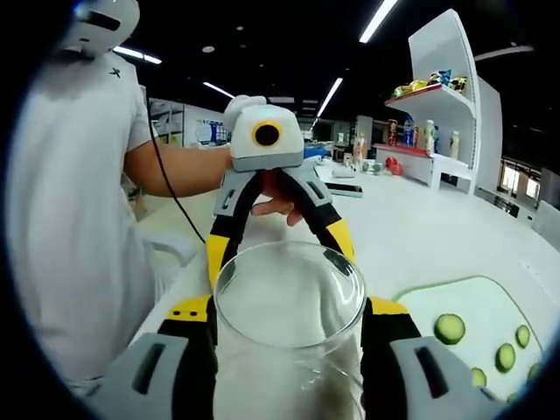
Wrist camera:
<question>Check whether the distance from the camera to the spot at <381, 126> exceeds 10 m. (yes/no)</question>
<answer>no</answer>
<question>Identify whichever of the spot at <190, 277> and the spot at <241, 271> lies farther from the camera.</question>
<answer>the spot at <190, 277></answer>
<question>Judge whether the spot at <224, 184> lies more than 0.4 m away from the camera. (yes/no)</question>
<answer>no</answer>
